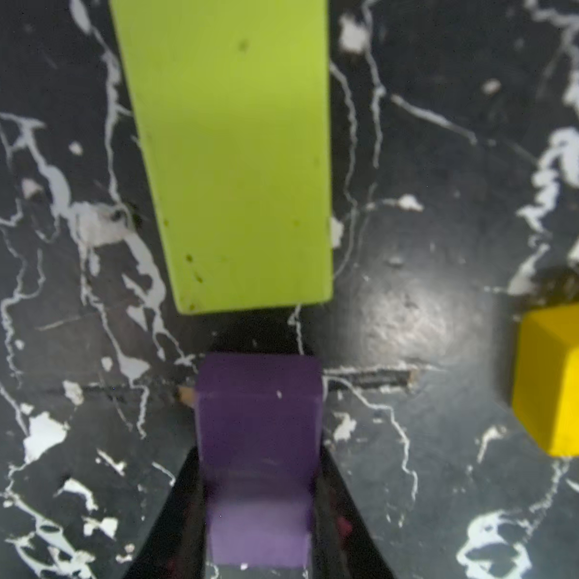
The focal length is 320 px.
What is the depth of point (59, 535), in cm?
12.0
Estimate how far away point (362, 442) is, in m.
0.094
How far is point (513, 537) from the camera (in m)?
0.108
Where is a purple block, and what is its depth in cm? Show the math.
Location: (257, 392)
Edges: (200, 458), (319, 461)
Size in pixels = sqrt((319 - 200)^2 + (461 - 458)^2) = 119 px
Actual size: about 2.9 cm
Depth = focal length * actual size / size in pixels = 320 * 2.9 / 119 = 7.8 cm
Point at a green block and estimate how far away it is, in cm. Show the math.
Location: (225, 63)
Edges: (143, 157), (328, 151)
Size in pixels = sqrt((328 - 143)^2 + (157 - 151)^2) = 185 px
Actual size: about 2.9 cm
Depth = focal length * actual size / size in pixels = 320 * 2.9 / 185 = 5.0 cm
